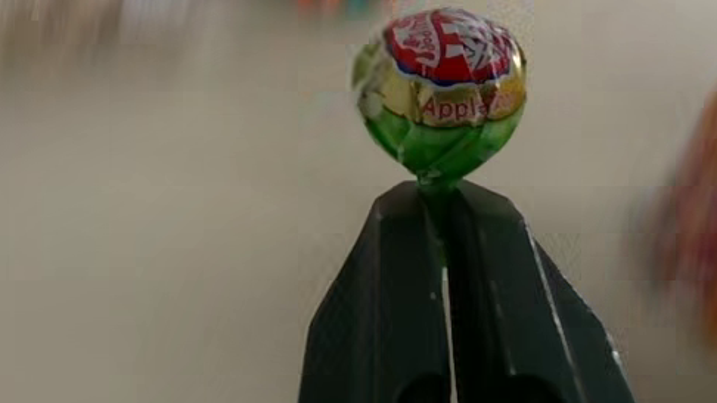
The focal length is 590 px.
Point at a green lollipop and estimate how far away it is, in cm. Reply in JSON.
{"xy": [441, 93], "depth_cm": 8.2}
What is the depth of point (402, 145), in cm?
8.6
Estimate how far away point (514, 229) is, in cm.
7.8
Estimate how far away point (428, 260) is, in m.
0.073
